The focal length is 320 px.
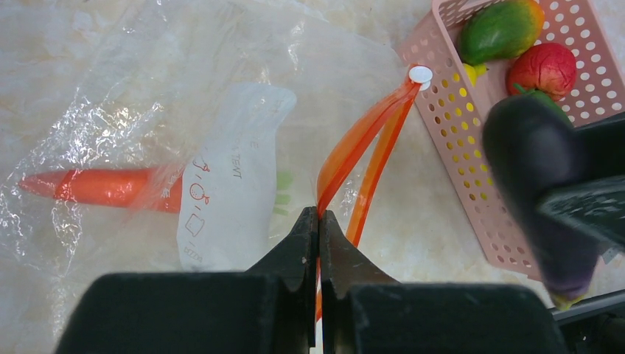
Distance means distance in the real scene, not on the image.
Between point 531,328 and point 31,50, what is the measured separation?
1.134ft

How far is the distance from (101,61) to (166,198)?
12.5 centimetres

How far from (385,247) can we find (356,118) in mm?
136

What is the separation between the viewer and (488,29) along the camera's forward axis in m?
0.335

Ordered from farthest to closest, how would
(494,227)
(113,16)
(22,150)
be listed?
(494,227) → (113,16) → (22,150)

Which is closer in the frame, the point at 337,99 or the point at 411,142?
the point at 337,99

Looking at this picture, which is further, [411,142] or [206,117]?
[411,142]

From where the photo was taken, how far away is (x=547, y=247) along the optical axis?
200 mm

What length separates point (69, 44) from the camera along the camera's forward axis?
0.255 m

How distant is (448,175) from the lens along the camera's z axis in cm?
36.0

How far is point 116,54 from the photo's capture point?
26.5cm

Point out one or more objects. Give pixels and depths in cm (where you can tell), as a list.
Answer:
- red fruit (544,68): 34.4 cm
- orange carrot (103,186): 25.0 cm
- pink slatted basket (457,140): 31.9 cm
- clear zip-top bag (184,96)
- green-orange fruit (502,30): 33.5 cm

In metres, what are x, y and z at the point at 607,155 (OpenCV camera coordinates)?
(0.147, -0.011, 0.160)

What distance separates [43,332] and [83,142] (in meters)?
0.143

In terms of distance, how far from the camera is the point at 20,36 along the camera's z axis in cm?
24.5

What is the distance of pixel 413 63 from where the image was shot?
32.7 centimetres

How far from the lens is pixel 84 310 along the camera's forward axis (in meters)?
0.032

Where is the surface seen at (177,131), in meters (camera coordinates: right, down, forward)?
(-0.121, -0.039, 0.274)
